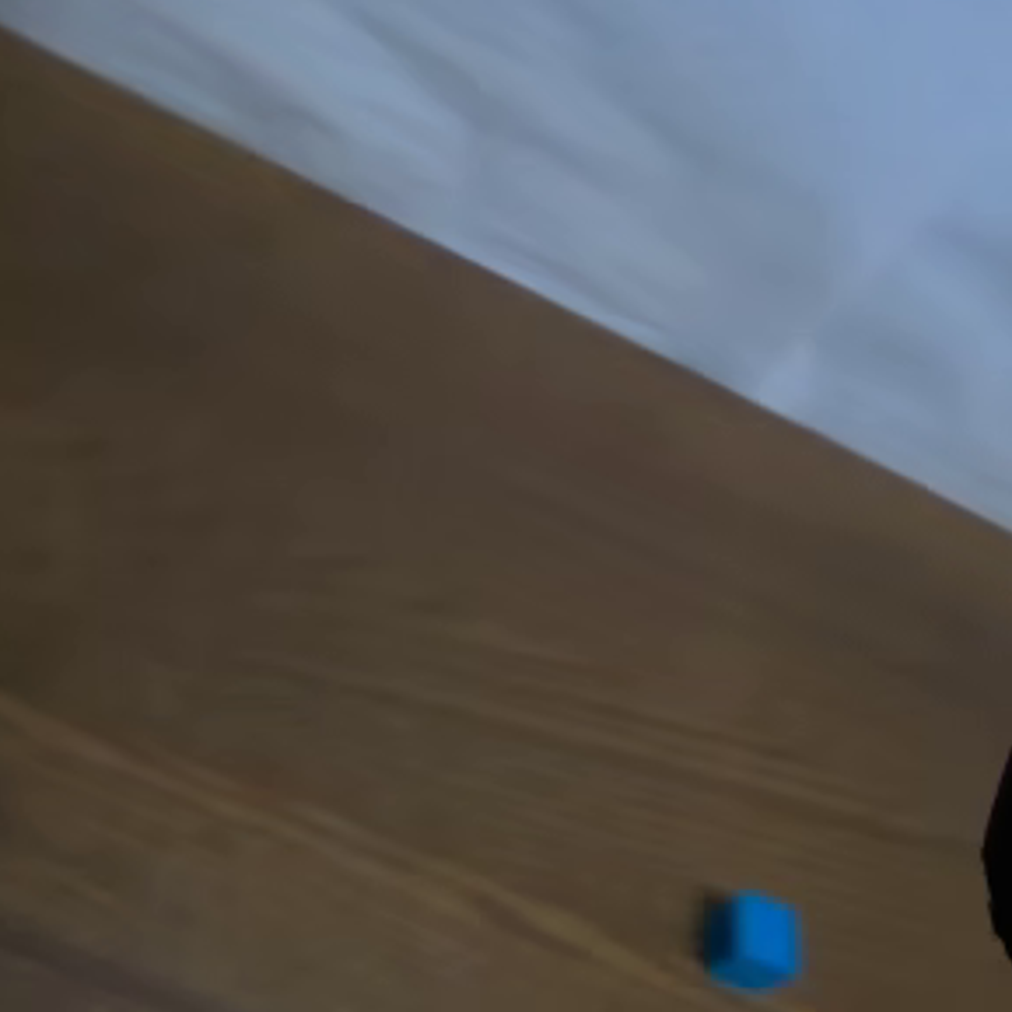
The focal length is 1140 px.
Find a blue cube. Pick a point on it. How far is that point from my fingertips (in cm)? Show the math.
Where the fingertips would meet: pixel (458, 807), depth ≈ 9.6 cm
Blue cube: pixel (751, 940), depth ≈ 44.3 cm
Forward = object depth − fingertip depth = 44.3 − 9.6 = 34.7 cm
Right of the fingertips ≈ 11.6 cm
Down from the fingertips ≈ 18.1 cm
Distance = √(forward² + right² + down²) = √(34.7² + 11.6² + 18.1²) = 40.8 cm
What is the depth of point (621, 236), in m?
0.698
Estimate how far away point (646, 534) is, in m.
0.619
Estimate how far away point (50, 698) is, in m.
0.414
